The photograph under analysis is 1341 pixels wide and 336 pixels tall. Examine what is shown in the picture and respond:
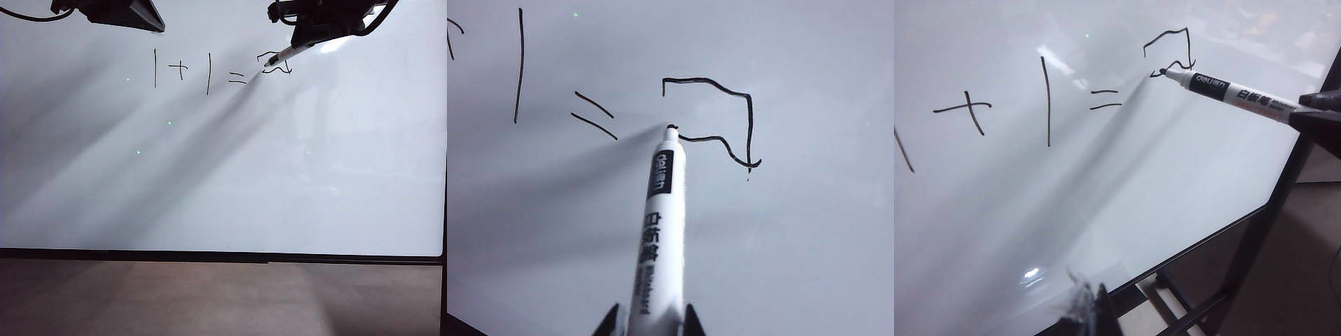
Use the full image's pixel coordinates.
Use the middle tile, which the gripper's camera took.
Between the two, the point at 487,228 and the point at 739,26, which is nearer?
the point at 739,26

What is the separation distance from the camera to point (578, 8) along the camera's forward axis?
0.187 m

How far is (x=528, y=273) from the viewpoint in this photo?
32.2 cm

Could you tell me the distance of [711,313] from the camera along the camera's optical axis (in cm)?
25.9

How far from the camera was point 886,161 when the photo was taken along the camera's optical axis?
0.164 meters

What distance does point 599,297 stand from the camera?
300mm

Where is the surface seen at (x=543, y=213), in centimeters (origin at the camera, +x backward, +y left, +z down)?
(-27.5, 9.0, 3.2)

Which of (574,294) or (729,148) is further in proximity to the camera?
(574,294)

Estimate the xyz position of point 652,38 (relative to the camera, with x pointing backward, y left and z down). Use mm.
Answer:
(-179, 8, -60)

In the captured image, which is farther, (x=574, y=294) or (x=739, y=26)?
(x=574, y=294)

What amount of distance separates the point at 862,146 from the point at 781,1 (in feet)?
0.233

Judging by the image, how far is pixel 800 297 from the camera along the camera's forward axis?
22.1 cm

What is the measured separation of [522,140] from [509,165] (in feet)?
0.093

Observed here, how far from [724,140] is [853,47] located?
71 mm

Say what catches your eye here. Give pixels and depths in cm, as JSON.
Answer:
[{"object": "marker pen", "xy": [661, 241], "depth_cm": 12.0}]

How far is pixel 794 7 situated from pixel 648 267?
115 mm

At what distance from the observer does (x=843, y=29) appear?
0.146m

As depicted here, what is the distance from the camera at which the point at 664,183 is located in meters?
0.143
